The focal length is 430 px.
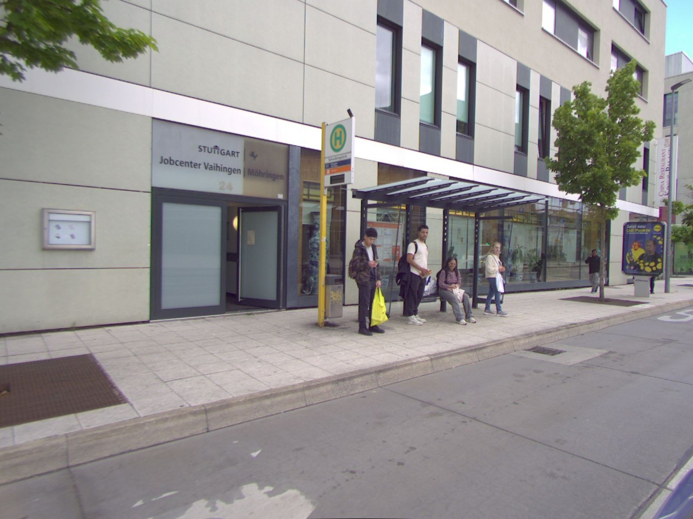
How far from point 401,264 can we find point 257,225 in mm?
3253

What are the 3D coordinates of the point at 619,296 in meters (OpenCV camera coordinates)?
(9.00, 1.16, 13.86)

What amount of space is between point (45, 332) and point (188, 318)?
2.06 m

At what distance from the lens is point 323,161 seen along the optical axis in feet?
24.0

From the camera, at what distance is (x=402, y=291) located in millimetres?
7881

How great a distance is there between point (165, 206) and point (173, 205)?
16 centimetres

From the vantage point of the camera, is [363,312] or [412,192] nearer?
[363,312]

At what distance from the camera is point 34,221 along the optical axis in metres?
6.44

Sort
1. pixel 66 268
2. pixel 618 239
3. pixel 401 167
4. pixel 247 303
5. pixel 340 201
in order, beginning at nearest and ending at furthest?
pixel 66 268, pixel 247 303, pixel 340 201, pixel 401 167, pixel 618 239

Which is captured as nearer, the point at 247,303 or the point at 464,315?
the point at 464,315

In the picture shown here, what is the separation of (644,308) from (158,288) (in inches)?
450

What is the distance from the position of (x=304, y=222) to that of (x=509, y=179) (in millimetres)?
7710

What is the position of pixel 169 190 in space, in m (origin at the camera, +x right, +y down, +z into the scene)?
(-3.06, -1.15, 7.55)

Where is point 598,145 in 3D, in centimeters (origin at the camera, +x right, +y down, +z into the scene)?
(759, -330, 1264)

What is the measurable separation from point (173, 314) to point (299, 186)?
3.47 meters

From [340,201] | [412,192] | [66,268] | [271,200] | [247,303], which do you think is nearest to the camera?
[66,268]

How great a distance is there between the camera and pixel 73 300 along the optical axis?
6.77m

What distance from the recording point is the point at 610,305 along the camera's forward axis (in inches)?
438

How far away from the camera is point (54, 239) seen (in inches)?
260

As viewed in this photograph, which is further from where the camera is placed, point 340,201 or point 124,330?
point 340,201

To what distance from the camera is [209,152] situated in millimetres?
7980

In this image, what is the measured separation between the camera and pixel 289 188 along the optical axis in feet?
29.5

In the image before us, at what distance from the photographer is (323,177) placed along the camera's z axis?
7.31 meters
